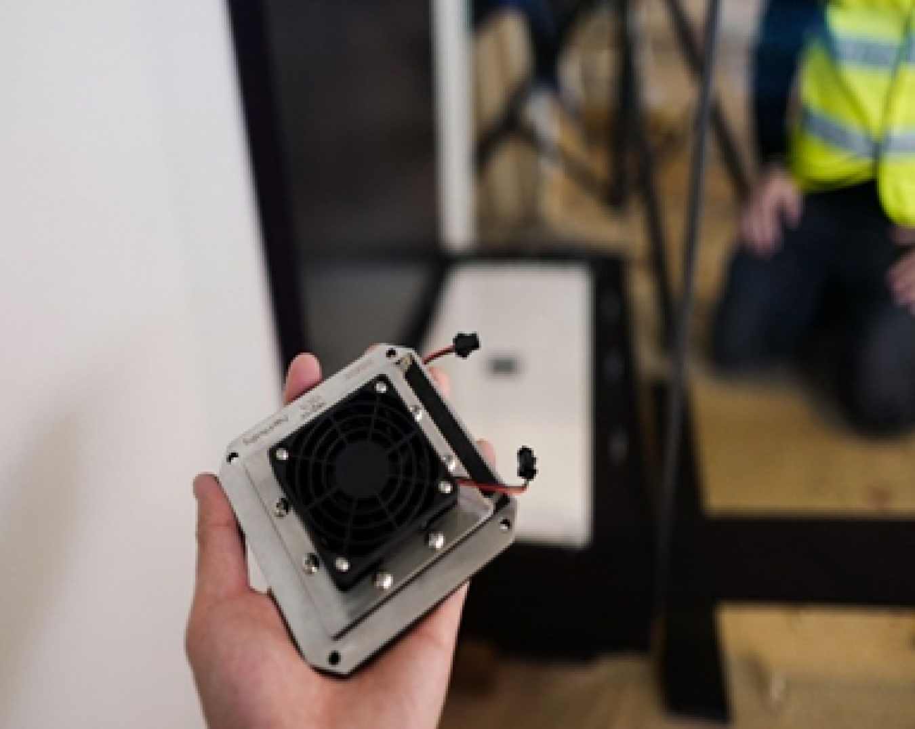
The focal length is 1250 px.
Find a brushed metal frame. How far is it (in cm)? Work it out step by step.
Location: (291, 545)
Edges: (316, 389), (390, 641)
Size in the image = √((390 - 316)² + (641 - 389)²) = 263 px
Actual size ≈ 9.8 cm
Depth = focal length · actual size / size in the image = 1250 · 9.8 / 263 = 46.6 cm
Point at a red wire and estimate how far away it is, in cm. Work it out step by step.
Location: (498, 488)
Edges: (460, 483), (526, 489)
Size in the image = √((526 - 460)² + (489 - 483)²) = 66 px
Actual size ≈ 2.5 cm
Depth = focal length · actual size / size in the image = 1250 · 2.5 / 66 = 47.3 cm
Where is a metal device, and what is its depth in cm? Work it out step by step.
Location: (365, 507)
Edges: (332, 671), (395, 347)
Size in the image = √((395 - 332)² + (671 - 347)²) = 330 px
Actual size ≈ 12.3 cm
Depth = focal length · actual size / size in the image = 1250 · 12.3 / 330 = 46.6 cm
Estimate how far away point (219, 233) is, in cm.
59.8
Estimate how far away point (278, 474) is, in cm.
46.4
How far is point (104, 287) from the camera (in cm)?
50.9
